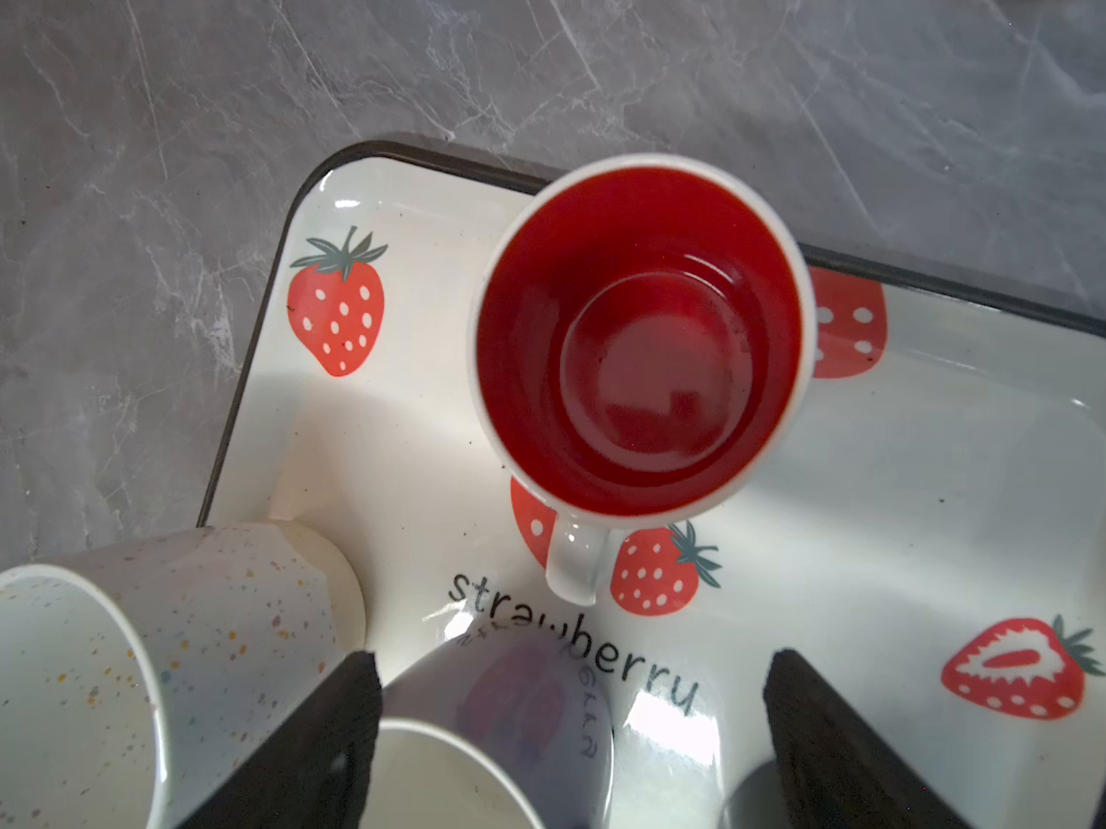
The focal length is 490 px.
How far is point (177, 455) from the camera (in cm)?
25.3
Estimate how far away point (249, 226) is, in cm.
25.0
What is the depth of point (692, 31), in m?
0.204
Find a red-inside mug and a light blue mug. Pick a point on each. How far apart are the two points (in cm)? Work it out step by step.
Red-inside mug: pixel (642, 333), depth ~ 18.6 cm
Light blue mug: pixel (493, 747), depth ~ 11.8 cm
Difference in the image plane ~ 11.3 cm
Depth difference = 18.6 - 11.8 = 6.8 cm
Distance = sqrt(difference in the image plane**2 + depth difference**2) = sqrt(11.3**2 + 6.8**2) = 13.2 cm
